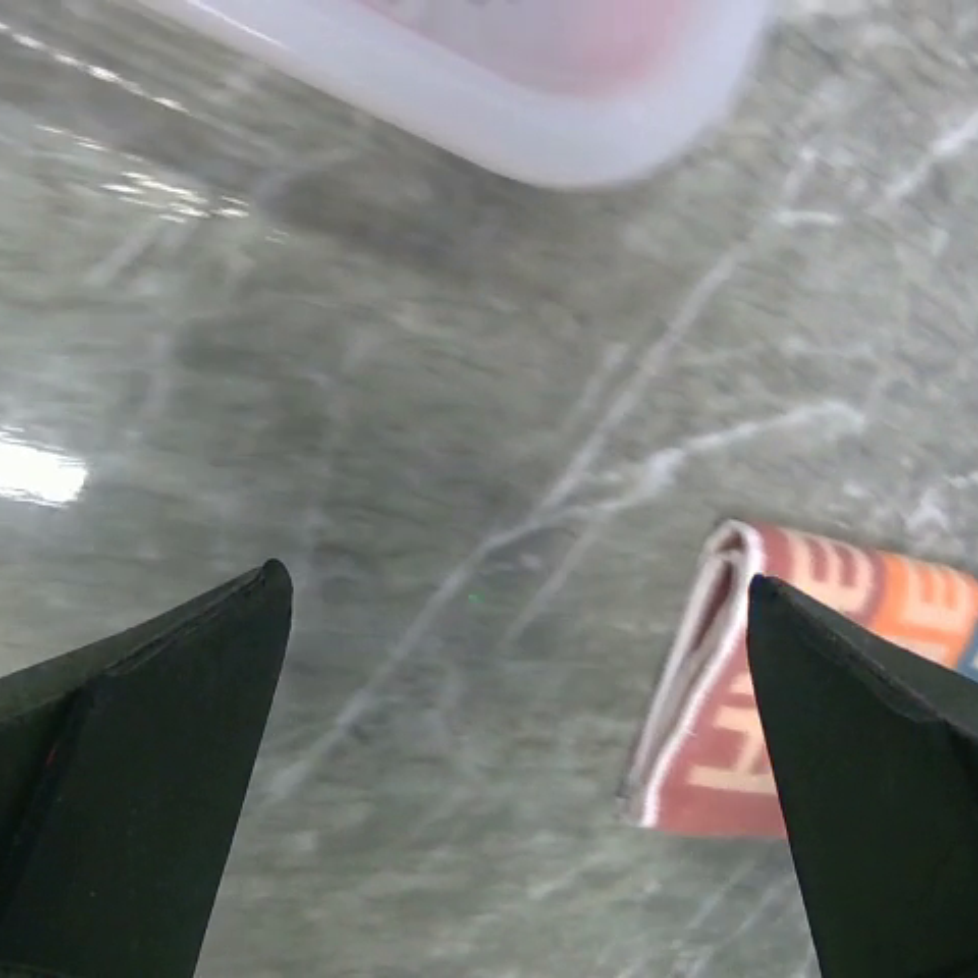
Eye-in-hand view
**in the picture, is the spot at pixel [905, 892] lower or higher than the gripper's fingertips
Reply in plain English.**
In the picture, the spot at pixel [905, 892] appears lower than the gripper's fingertips.

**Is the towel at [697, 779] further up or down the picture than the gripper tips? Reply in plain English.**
The towel at [697, 779] is further down in the picture.

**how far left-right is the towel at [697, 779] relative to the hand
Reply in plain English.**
To be in line with the towel at [697, 779], the fingertips should slide 6.3 centimetres right.

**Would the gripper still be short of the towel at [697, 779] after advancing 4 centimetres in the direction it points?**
No.

